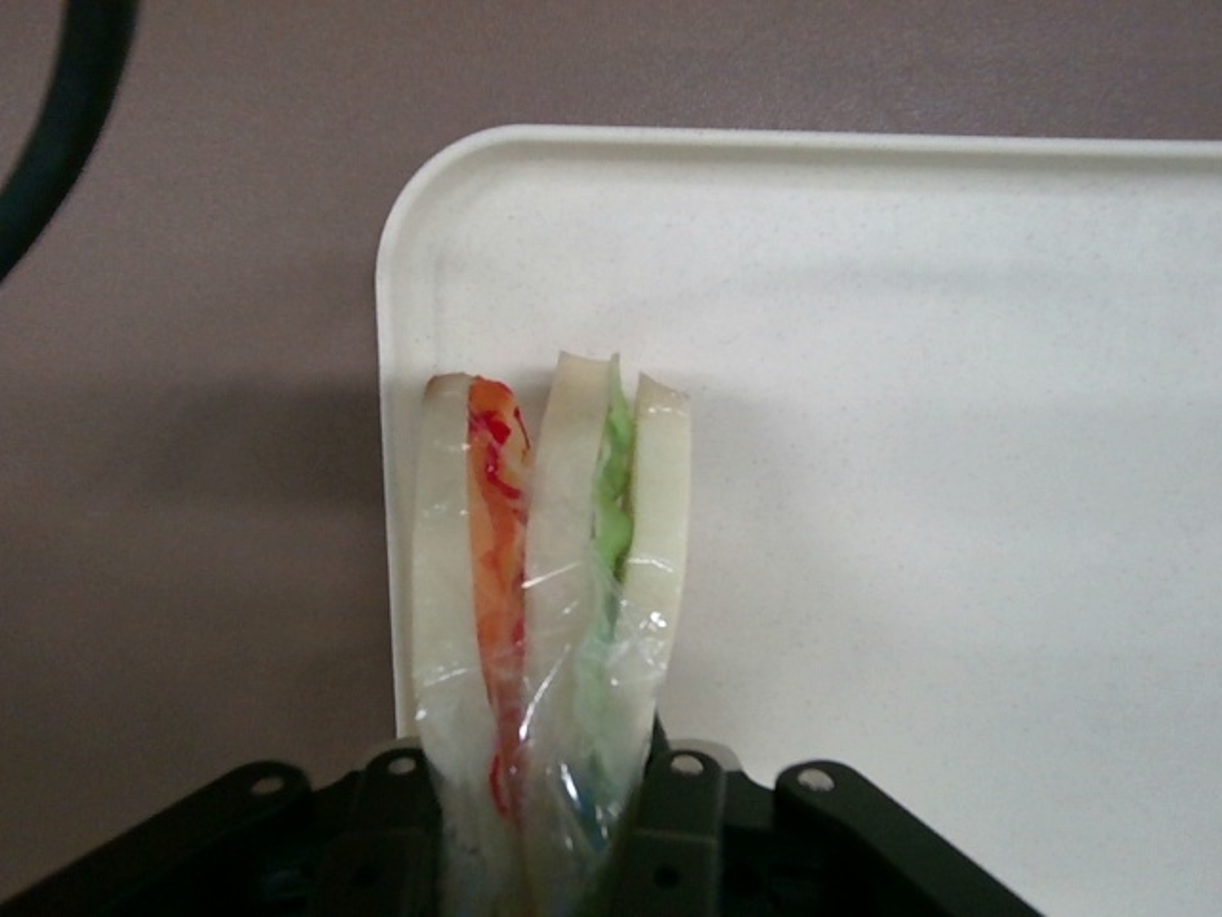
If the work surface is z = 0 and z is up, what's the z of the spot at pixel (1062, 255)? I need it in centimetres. 0.0
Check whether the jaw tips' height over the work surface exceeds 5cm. no
